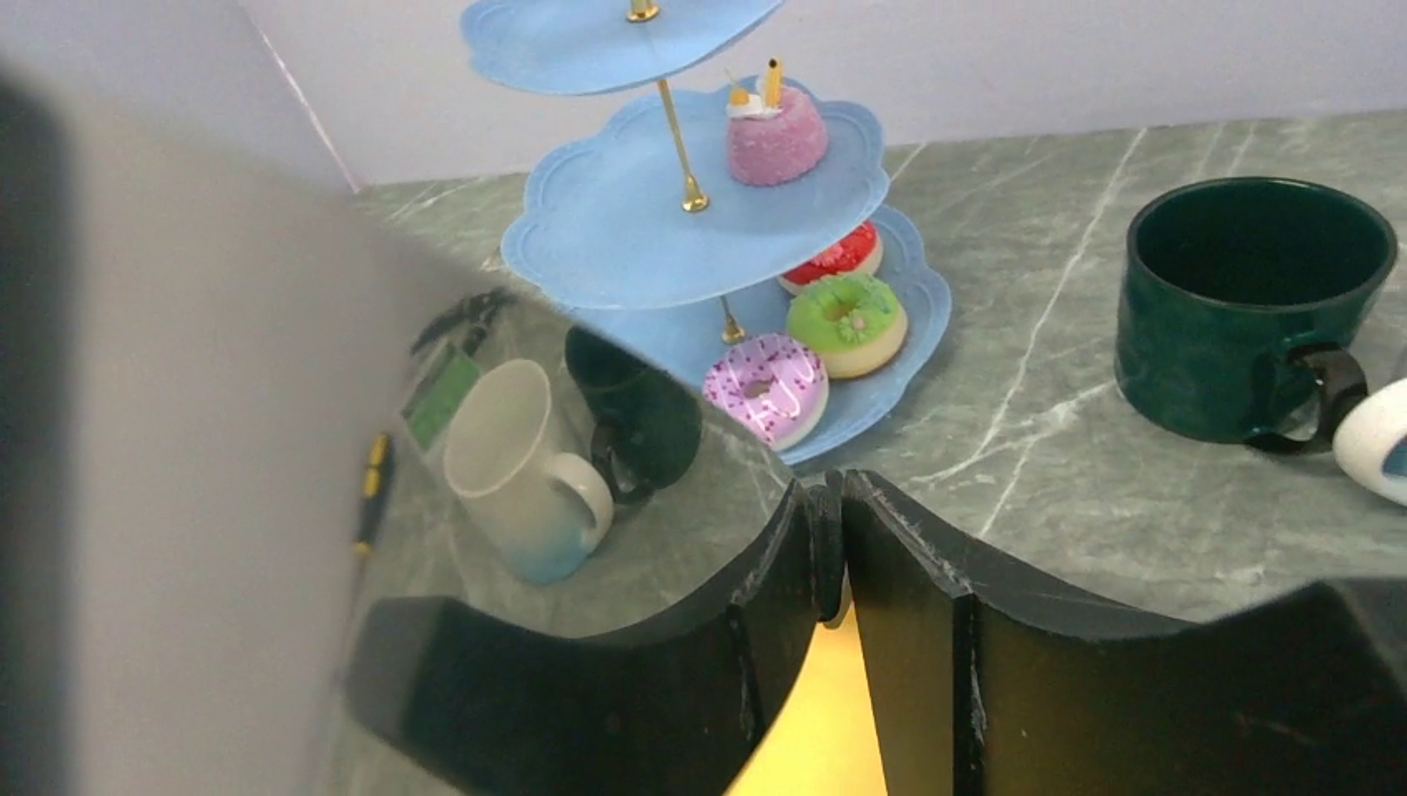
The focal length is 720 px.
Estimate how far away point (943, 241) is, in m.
0.474
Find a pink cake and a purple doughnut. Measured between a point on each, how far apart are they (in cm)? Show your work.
Pink cake: pixel (774, 145), depth ≈ 37.1 cm
Purple doughnut: pixel (764, 382), depth ≈ 37.3 cm
Offset in the image plane ≈ 12.3 cm
Depth offset = 37.3 − 37.1 = 0.2 cm
Total distance = √(offset in the image plane² + depth offset²) = √(12.3² + 0.2²) = 12.3 cm
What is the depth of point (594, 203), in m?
0.408
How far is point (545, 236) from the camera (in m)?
0.395
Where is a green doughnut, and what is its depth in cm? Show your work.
Position in the image: (847, 310)
Opposite edges: (791, 336), (889, 287)
Apparent size = √((889 − 791)² + (336 − 287)²) = 110 px
Real size ≈ 6.2 cm
Depth = focal length × real size ÷ apparent size = 720 × 6.2 ÷ 110 = 40.6 cm
